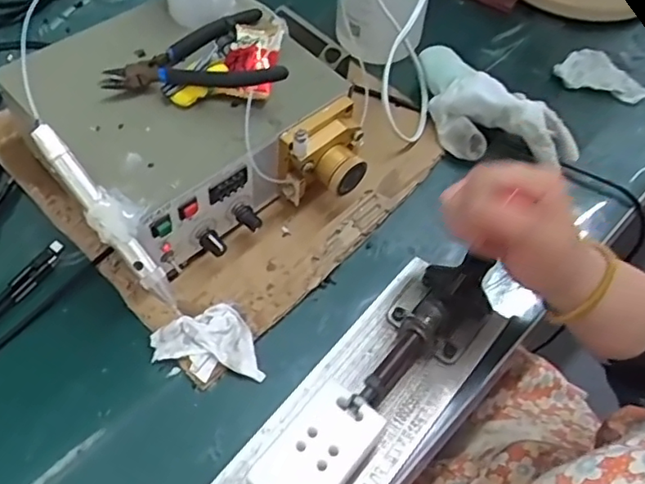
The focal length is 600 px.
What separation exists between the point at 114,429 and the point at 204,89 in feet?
0.746

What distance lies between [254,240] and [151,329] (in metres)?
0.097

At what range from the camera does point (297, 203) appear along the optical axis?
1.473ft

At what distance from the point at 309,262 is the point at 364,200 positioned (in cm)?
7.1

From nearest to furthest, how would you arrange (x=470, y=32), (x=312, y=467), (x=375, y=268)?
1. (x=312, y=467)
2. (x=375, y=268)
3. (x=470, y=32)

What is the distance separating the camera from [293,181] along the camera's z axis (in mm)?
431

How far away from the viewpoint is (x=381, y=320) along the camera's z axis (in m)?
0.413

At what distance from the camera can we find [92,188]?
0.347m

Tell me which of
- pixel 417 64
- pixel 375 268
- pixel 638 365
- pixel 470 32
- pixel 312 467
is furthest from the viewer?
pixel 470 32

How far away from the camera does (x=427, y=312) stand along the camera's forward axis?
385mm

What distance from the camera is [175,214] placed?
1.257ft

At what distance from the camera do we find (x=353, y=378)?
391mm

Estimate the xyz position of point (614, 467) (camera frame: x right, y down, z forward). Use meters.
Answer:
(0.143, 0.110, 0.293)

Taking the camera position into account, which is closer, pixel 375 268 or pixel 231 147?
pixel 231 147

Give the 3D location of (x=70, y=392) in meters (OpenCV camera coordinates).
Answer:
(-0.166, 0.100, 0.395)

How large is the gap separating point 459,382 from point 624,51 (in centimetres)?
38.9

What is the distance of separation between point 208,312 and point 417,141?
221 millimetres

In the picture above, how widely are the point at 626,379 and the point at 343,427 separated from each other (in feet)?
0.625

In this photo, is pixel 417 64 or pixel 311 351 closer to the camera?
pixel 311 351

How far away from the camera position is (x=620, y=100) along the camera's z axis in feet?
1.807

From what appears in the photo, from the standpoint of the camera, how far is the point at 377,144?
1.612 feet

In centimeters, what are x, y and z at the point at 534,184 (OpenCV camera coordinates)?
(11.5, -3.1, 32.3)

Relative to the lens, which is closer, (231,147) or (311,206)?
(231,147)
